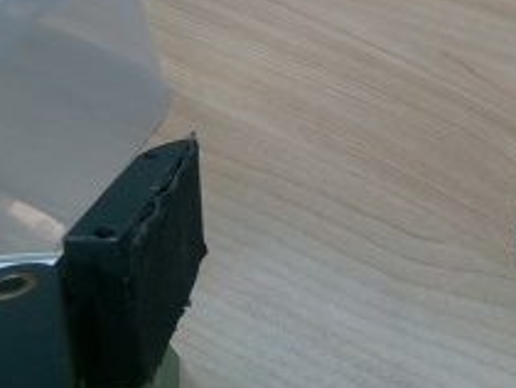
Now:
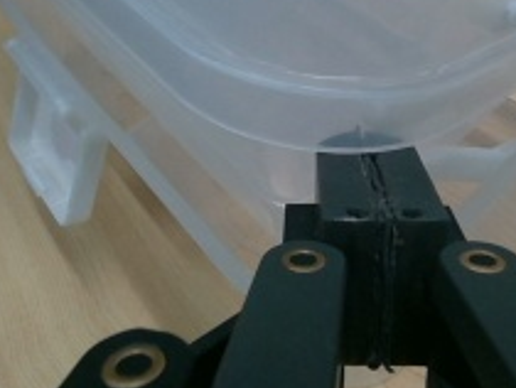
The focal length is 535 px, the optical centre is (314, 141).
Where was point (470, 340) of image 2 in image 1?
on the gripper
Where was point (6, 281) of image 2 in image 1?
out of view
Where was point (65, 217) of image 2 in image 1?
out of view
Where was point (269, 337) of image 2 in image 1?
on the gripper
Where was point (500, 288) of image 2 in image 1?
on the gripper
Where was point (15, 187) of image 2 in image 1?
out of view
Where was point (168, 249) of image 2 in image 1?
out of view
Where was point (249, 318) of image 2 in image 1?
on the gripper
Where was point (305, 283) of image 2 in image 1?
on the gripper
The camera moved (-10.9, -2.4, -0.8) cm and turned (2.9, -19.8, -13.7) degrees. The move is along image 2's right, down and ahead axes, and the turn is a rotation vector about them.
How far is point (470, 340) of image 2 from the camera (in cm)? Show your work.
Same point in image 1: it moves with the camera, so can't triangulate
Depth ≈ 6.4 cm
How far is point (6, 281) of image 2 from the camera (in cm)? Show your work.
Same point in image 1: out of view, so can't triangulate
Depth ≈ 26.5 cm
